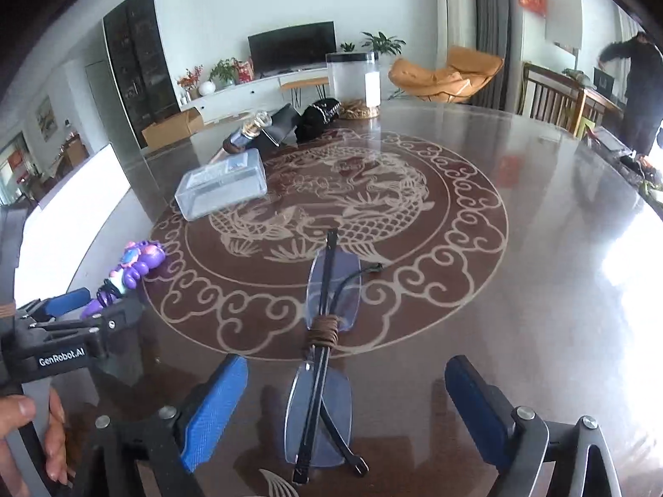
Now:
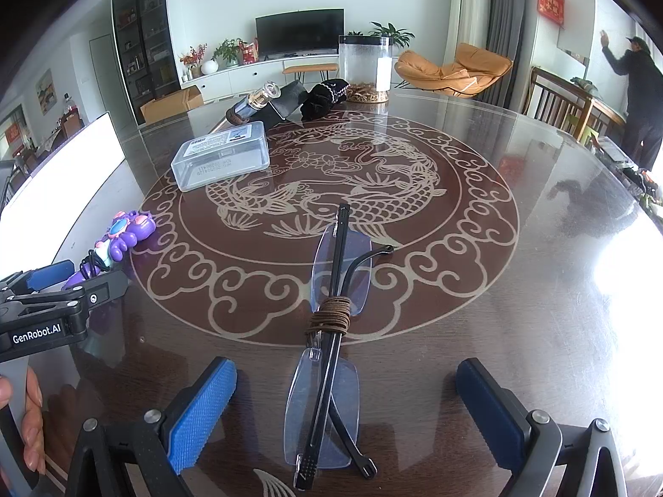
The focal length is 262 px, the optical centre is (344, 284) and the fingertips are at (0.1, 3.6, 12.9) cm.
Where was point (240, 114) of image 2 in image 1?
[235, 143]
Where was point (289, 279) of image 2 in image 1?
[288, 300]
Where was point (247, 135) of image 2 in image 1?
[244, 164]
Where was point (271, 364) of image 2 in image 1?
[273, 376]
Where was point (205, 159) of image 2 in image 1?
[207, 189]
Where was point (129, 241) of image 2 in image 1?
[141, 270]
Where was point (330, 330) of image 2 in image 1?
[320, 345]
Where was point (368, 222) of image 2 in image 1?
[359, 242]
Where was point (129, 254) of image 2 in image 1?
[141, 282]
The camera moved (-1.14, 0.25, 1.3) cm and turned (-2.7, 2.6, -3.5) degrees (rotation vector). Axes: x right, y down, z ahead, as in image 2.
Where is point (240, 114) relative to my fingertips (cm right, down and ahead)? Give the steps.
Same point in image 1: (235, 143)
Lens distortion: too large to triangulate
Depth by eye ≈ 19.5 cm
Right of the camera ≈ -9.9 cm
Down from the camera ≈ -16.1 cm
From the fingertips = (right, down, depth) - fingertips = (-9.9, -16.1, 19.5) - (0.1, 3.6, 12.9) = (-10.0, -19.7, 6.6) cm
Between the fingers? no
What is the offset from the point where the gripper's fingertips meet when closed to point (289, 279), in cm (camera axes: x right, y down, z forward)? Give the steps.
Same point in image 1: (288, 300)
Lens distortion: small
Without the rotation = (288, 300) rotated by (2.7, -2.6, 3.5) degrees = (275, 284)
Shift in x = 275 - 289 = -14 px
Pixels from centre = 275 - 344 = -69 px
Depth = (focal length × move right - pixels from centre × move ahead) / shift = (262 × (-1.14) - (-69) × 1.3) / (-14) = (-298.68 - (-89.7)) / (-14) = -208.98 / (-14) = 14.9 cm
Right of the camera = (x - centre x) × depth / focal length = (289 - 344) × 14.9 / 262 = -3.1 cm
Down from the camera = (y - centre y) × depth / focal length = (279 - 284) × 14.9 / 262 = -0.3 cm
From the fingertips = (right, down, depth) - fingertips = (-3.1, -0.3, 14.9) - (0.1, 3.6, 12.9) = (-3.2, -3.9, 2.0) cm
Between the fingers? no
